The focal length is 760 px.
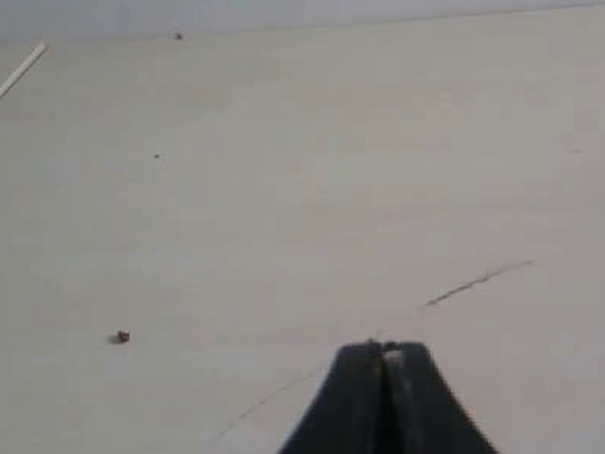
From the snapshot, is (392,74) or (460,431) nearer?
(460,431)

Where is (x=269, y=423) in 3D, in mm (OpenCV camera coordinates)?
(-14, 84, 333)

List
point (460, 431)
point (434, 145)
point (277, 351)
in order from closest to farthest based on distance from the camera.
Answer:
point (460, 431) → point (277, 351) → point (434, 145)

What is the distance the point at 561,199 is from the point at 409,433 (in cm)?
36.3

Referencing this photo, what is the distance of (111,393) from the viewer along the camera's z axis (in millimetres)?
363

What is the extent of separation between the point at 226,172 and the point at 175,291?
0.370 ft

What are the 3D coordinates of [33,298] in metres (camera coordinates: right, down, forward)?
(-0.142, 0.038, 0.425)

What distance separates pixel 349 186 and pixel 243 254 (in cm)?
8.3

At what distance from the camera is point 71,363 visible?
1.251ft

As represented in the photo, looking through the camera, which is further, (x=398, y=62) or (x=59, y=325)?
(x=398, y=62)

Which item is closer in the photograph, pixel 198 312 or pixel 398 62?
pixel 198 312

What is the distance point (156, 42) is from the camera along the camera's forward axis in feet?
2.261

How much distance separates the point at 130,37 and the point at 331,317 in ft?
1.382

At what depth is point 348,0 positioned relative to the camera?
2.135ft

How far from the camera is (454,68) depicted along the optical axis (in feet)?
1.874

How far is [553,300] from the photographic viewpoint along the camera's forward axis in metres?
0.362

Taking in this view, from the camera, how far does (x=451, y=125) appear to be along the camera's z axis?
50.4 cm

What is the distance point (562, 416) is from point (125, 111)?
401 mm

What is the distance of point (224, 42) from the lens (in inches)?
26.34

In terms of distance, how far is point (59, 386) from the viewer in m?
0.371

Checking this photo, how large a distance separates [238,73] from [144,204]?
0.585ft

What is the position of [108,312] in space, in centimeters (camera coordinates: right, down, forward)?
(-9.9, 4.4, 40.7)

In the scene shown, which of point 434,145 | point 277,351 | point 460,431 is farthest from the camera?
point 434,145
